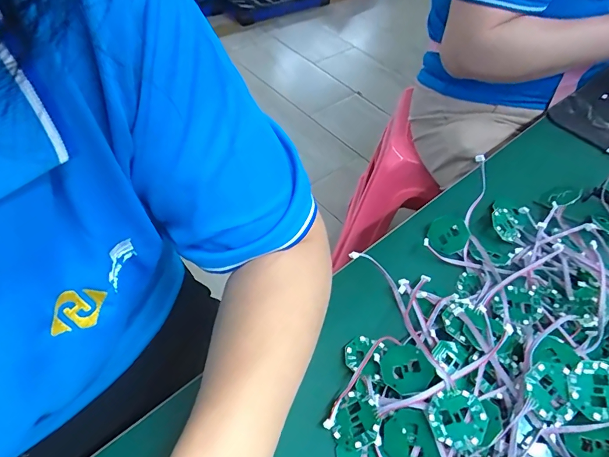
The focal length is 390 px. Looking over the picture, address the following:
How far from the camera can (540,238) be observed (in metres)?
0.368

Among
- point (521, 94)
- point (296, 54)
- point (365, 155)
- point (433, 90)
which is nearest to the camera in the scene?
point (521, 94)

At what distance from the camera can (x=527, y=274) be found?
337 millimetres

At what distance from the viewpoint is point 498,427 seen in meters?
0.246

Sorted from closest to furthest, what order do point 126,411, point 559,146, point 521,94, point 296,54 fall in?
point 126,411 < point 559,146 < point 521,94 < point 296,54

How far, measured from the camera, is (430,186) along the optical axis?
80.8 centimetres

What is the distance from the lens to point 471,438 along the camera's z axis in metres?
0.243

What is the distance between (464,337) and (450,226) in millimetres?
118

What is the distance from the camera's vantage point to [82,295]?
20.6cm

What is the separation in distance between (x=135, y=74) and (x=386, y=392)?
0.246 metres

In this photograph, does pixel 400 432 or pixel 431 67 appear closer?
pixel 400 432

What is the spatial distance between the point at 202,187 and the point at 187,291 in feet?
0.795

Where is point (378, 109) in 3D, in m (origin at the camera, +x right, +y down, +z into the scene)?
(0.306, -0.491, 1.624)

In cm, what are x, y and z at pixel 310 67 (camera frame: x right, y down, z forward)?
(2.7, -78.6, 192.2)

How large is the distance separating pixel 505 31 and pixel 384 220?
1.542ft

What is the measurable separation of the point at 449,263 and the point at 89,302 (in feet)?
0.934

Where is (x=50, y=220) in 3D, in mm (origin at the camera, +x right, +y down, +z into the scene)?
(-110, -4, 170)

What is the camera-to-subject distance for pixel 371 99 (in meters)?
1.698

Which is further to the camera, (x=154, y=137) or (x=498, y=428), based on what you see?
(x=498, y=428)

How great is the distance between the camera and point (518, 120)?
61.9 cm

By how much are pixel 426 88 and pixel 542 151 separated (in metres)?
0.248

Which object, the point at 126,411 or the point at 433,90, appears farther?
the point at 433,90

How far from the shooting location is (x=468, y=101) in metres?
0.642
